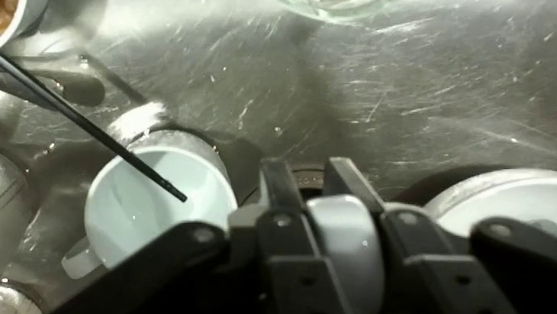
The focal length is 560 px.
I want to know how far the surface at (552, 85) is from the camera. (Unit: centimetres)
Somewhere near 37.6 cm.

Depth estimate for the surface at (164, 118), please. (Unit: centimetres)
36.6 cm from the camera.

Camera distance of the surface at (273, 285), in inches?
Maybe 3.8 in.

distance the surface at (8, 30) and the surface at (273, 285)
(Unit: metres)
Roughly 0.241 m in a straight line.

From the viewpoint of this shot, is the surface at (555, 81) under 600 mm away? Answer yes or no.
Yes

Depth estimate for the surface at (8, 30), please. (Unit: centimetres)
Roughly 27.5 cm from the viewpoint.

